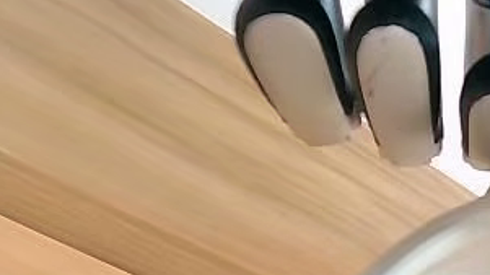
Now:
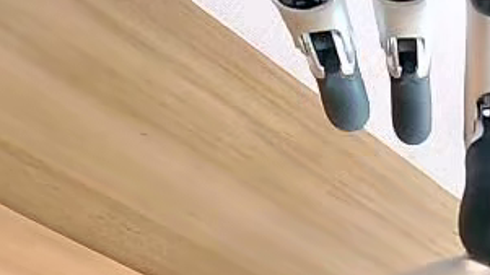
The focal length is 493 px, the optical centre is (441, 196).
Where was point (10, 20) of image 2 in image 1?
[212, 160]
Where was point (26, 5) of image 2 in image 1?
[224, 146]
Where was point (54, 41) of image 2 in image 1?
[246, 173]
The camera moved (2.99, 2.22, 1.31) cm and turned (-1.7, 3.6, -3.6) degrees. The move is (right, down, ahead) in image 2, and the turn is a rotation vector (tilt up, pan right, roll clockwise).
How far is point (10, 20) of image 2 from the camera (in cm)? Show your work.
Match in image 1: (212, 160)
Lens distortion: small
Corrected for the turn = (212, 160) rotated by (1.7, -3.6, 3.6) degrees = (176, 128)
Shift in x = 176 - 10 = 166 px
Pixels from centre = 176 - 441 = -265 px
Depth = (focal length * move right - pixels from centre * move ahead) / shift = (493 * 2.99 - (-265) * 1.31) / 166 = (1474.07 - (-347.15)) / 166 = 1821.22 / 166 = 11.0 cm
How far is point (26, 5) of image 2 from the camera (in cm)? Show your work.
Match in image 1: (224, 146)
Lens distortion: small
Corrected for the turn = (224, 146) rotated by (1.7, -3.6, 3.6) degrees = (189, 114)
Shift in x = 189 - 26 = 163 px
Pixels from centre = 189 - 441 = -252 px
Depth = (focal length * move right - pixels from centre * move ahead) / shift = (493 * 2.99 - (-252) * 1.31) / 163 = (1474.07 - (-330.12)) / 163 = 1804.19 / 163 = 11.1 cm
